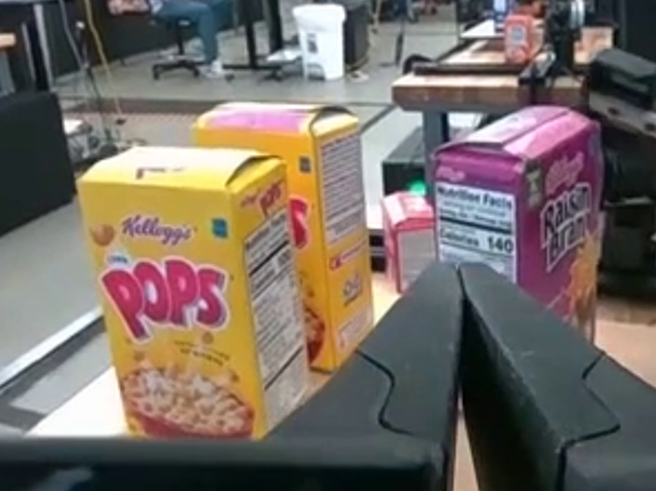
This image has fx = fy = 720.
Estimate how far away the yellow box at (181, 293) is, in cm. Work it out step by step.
Real span ≈ 8.0 cm
Edge pixels: (104, 302), (294, 281)
Span in pixels = √((294 - 104)² + (302 - 281)²) = 191 px
Depth = focal length × real span / span in pixels = 720 × 8.0 / 191 = 30.2 cm
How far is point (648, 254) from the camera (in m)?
0.72
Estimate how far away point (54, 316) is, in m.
2.63
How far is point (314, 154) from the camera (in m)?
0.33
